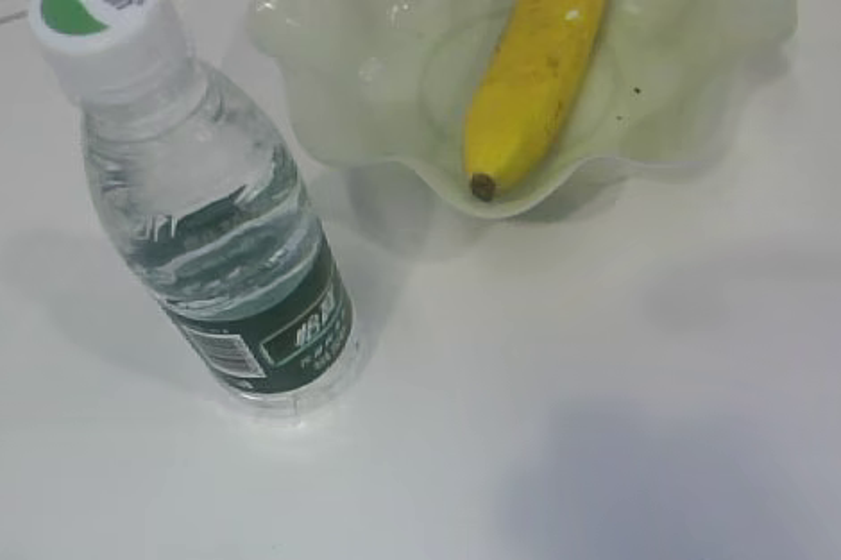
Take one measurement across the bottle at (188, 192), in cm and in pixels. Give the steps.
True span ≈ 5.6 cm
Endpoints: (104, 228), (289, 150)
Span in the image = √((289 - 104)² + (228 - 150)²) = 201 px
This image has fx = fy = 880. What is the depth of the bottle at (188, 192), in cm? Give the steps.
Distance from the camera = focal length × true span / span in the image = 880 × 5.6 / 201 = 24.5 cm
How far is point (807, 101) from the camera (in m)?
0.390
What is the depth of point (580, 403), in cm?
33.8
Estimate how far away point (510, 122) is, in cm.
34.9
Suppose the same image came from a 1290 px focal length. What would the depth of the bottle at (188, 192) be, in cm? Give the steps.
Distance from the camera = focal length × true span / span in the image = 1290 × 5.6 / 201 = 35.9 cm
